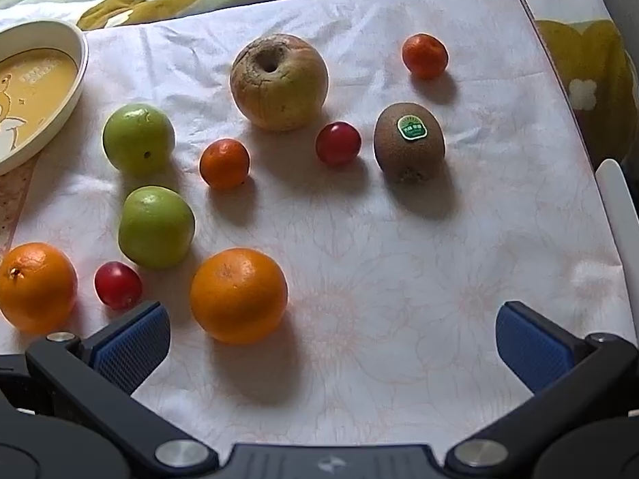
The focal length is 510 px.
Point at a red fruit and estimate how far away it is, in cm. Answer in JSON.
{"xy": [116, 282], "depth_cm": 30.4}
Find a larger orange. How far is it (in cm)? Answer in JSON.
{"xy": [238, 291], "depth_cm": 27.6}
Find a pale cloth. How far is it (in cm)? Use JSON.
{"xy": [382, 352], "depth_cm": 29.6}
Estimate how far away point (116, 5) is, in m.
0.81
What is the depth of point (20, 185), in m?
0.37
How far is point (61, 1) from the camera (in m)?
0.84
